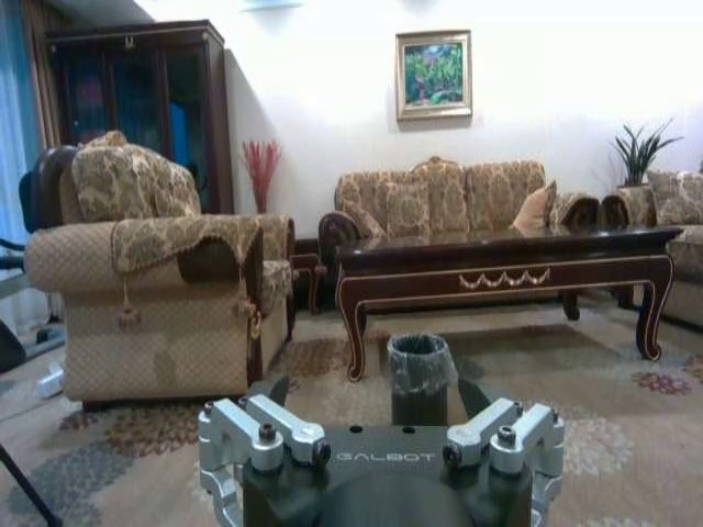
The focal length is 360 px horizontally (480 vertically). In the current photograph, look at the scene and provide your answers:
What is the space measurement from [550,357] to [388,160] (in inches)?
90.95

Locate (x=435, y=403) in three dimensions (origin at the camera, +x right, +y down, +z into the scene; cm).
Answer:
(28.5, 37.0, 127.0)

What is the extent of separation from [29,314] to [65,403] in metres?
1.892

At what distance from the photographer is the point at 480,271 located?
1.767 meters

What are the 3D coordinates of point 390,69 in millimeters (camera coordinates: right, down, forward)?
(359, -1517, 3671)

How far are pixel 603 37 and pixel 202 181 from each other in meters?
4.145

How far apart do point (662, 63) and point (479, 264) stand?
340.2 cm

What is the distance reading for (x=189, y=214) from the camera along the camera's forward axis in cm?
209.3

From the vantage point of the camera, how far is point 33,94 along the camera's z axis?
3.225 meters

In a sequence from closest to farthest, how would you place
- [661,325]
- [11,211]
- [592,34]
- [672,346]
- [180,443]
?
[180,443] → [672,346] → [661,325] → [11,211] → [592,34]

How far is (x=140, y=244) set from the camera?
146.9 cm

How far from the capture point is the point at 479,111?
3681mm

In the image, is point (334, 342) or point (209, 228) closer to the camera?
point (209, 228)

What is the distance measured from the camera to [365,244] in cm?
221.2

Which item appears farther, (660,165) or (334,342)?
(660,165)

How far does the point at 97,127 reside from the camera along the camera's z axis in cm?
337.8

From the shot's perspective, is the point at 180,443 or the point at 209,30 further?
the point at 209,30

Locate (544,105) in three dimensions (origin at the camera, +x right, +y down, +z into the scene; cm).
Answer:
(194.3, -123.3, 364.9)

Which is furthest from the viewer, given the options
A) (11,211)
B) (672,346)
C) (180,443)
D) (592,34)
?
(592,34)

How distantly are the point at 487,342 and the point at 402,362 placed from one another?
1.129m

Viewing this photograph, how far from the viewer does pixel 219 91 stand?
3.539 metres

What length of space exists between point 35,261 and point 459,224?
2975mm

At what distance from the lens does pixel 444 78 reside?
3.654m
